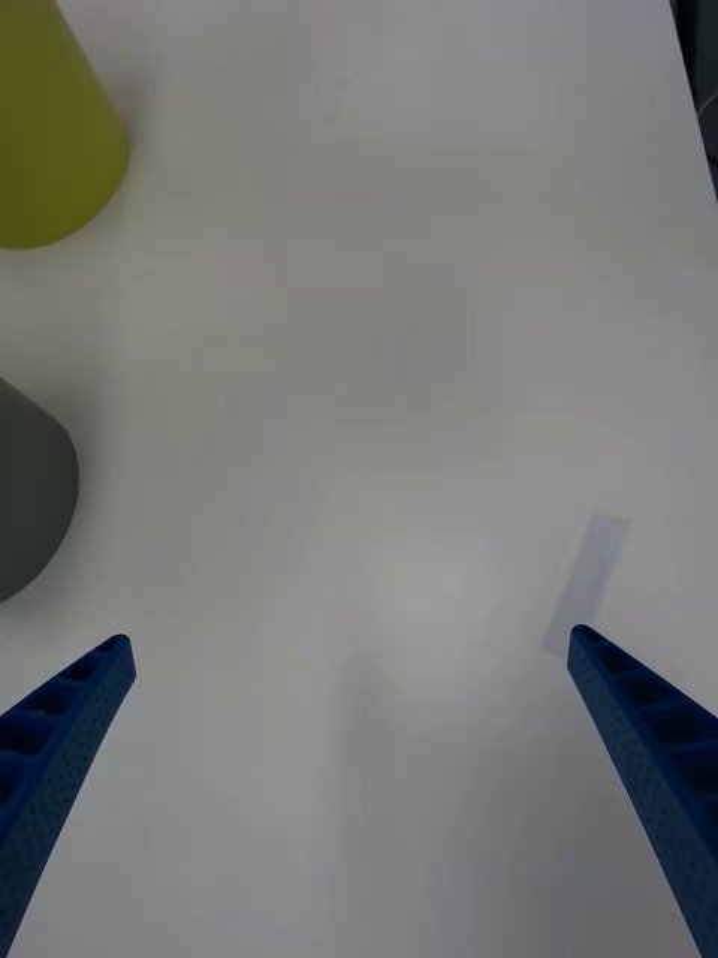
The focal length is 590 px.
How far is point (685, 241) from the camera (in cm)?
37.9
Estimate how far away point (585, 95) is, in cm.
43.1
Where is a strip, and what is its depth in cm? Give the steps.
Position in the image: (587, 581)
Edges: (557, 656), (614, 515)
Size in the image = √((614 - 557)² + (656 - 515)²) = 152 px
Physical size ≈ 8.6 cm
Depth = focal length × physical size / size in the image = 590 × 8.6 / 152 = 33.4 cm
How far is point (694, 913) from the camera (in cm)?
8.6
